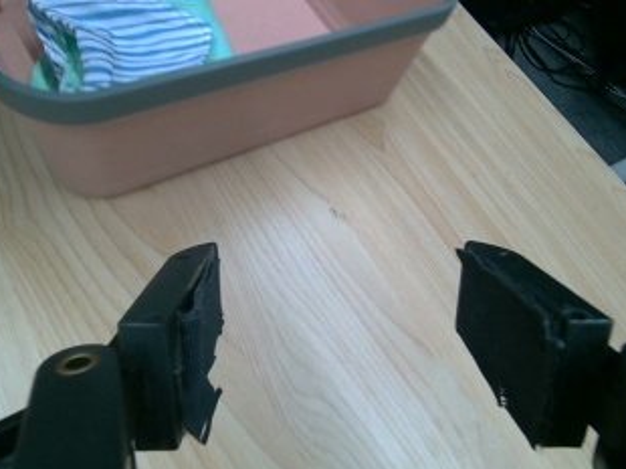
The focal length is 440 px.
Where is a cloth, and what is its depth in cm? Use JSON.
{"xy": [116, 41], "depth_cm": 26.9}
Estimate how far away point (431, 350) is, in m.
0.258
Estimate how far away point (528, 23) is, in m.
1.567
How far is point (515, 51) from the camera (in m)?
1.551
